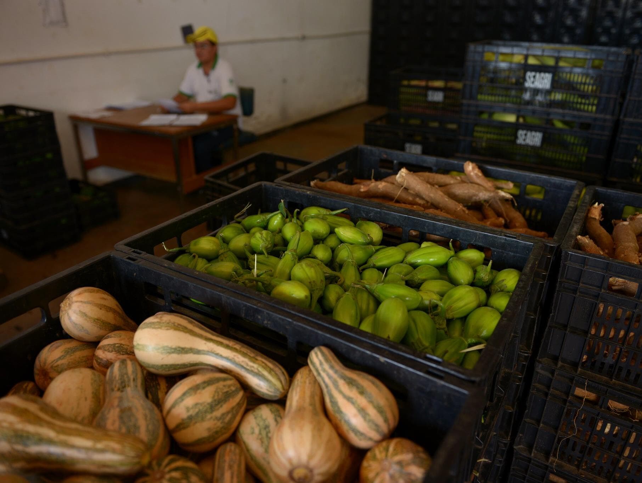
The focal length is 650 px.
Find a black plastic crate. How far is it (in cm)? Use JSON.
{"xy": [546, 76], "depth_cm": 192.6}
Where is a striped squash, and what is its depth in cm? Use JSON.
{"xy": [204, 352], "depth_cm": 95.9}
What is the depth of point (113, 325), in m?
1.063
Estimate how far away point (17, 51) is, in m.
2.632
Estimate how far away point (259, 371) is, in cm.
94.0
